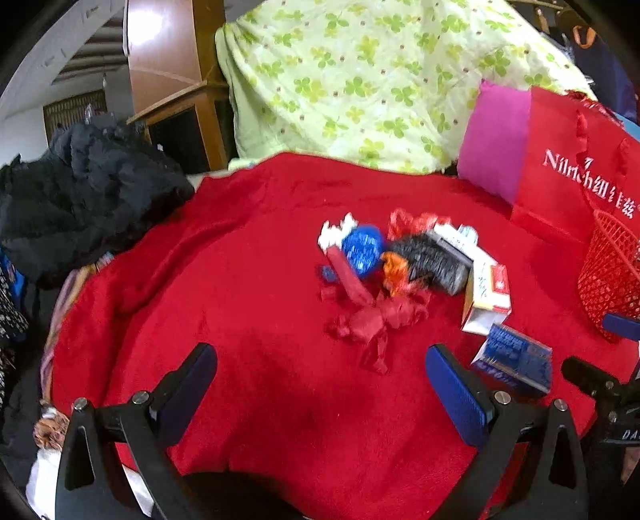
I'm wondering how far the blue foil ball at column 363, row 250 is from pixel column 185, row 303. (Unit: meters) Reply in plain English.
distance from pixel column 185, row 303 to the blue foil ball at column 363, row 250 is roughly 0.291 meters
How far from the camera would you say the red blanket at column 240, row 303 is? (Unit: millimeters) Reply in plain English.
From where the picture was taken, the red blanket at column 240, row 303 is about 342 millimeters away.
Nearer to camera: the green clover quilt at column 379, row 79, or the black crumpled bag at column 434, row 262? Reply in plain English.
Looking at the green clover quilt at column 379, row 79 and the black crumpled bag at column 434, row 262, what sits nearer the lens is the black crumpled bag.
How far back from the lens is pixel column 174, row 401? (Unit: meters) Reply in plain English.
Measured from the camera, pixel column 174, row 401 is 0.066 meters away.
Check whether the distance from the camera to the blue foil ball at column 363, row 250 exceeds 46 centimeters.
No
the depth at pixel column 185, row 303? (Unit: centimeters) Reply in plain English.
Pixel column 185, row 303 lies at roughly 35.6 centimeters from the camera.
